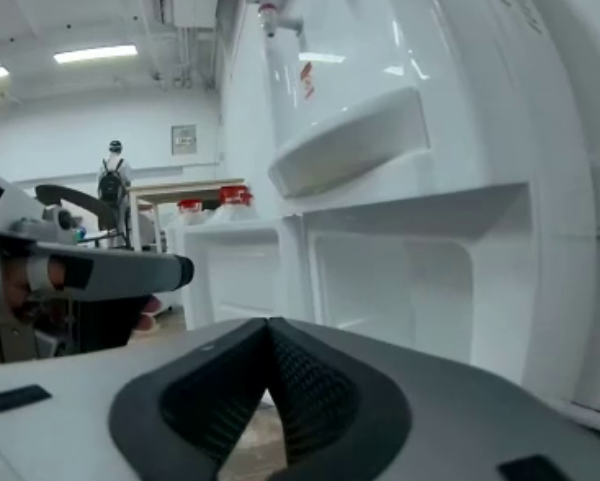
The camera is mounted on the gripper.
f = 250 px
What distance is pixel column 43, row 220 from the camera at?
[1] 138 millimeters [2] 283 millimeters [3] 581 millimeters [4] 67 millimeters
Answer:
[1] 138 millimeters
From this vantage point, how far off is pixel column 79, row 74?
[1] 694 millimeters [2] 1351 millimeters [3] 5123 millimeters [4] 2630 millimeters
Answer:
[4] 2630 millimeters
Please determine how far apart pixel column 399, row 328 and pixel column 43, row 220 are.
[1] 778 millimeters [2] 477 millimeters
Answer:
[2] 477 millimeters
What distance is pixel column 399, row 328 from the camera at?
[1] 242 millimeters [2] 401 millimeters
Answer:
[2] 401 millimeters
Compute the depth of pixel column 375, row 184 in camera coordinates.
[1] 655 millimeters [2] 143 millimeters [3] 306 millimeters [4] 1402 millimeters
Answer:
[2] 143 millimeters
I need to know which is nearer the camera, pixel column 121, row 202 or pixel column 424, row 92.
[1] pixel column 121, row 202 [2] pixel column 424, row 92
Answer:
[2] pixel column 424, row 92
